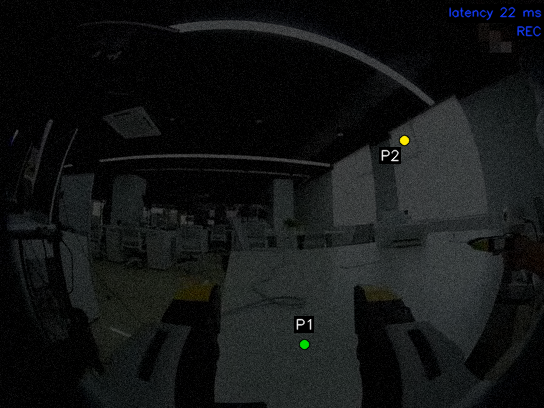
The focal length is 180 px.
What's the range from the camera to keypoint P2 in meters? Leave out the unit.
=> 2.55
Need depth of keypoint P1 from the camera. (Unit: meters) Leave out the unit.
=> 0.20
